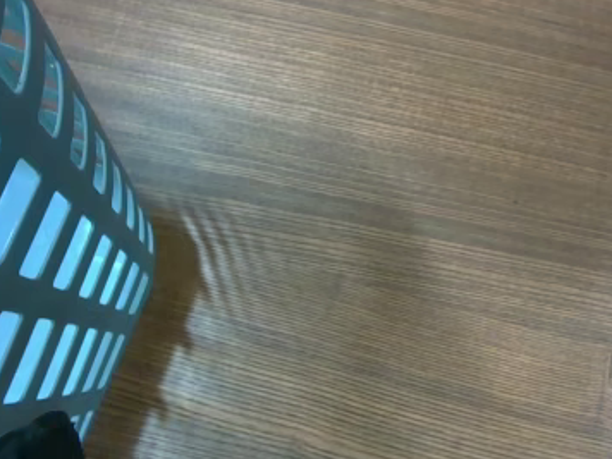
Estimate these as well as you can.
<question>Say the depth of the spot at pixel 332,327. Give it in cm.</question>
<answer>Roughly 32.1 cm.</answer>
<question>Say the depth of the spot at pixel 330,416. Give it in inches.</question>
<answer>Close to 12.1 in.</answer>
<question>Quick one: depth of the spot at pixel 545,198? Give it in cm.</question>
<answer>Roughly 33.7 cm from the viewpoint.</answer>
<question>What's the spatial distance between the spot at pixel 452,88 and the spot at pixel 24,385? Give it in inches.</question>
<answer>~11.5 in</answer>
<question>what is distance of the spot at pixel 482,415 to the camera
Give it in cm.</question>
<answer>It's roughly 30.4 cm from the lens.</answer>
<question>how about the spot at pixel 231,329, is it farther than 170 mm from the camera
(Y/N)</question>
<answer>Y</answer>
